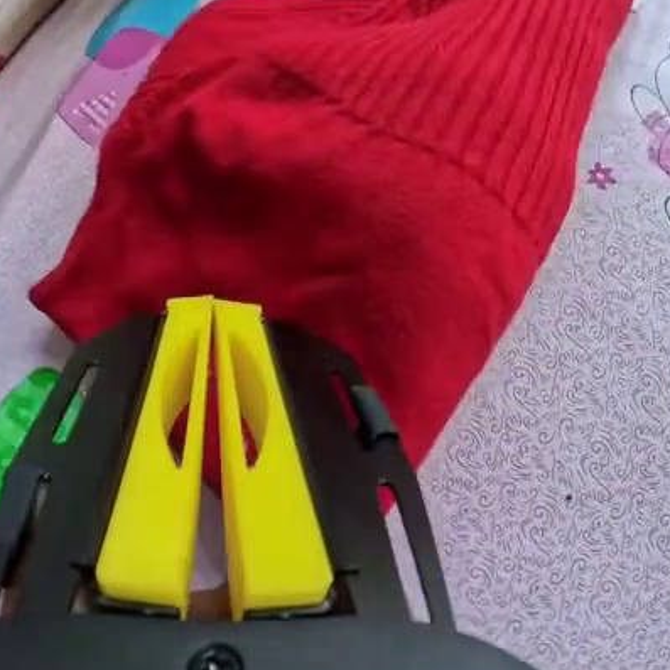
Q: The spot at (616,280) or the spot at (394,5), farther from camera?
A: The spot at (394,5).
Q: From where the camera is, is the spot at (490,529) the more distant one compared to the spot at (12,112)?
A: No.
Q: Looking at this photo, what's the depth of the spot at (470,402)?
A: Around 27.2 cm.
Q: At what distance from the camera does the spot at (292,643) appear?
A: Around 5.2 cm.
Q: Can you tell how far the spot at (17,313) is from the camera?
A: Around 38.0 cm.
Q: how far the spot at (470,402) from the spot at (17,313)
A: Around 39.6 cm.
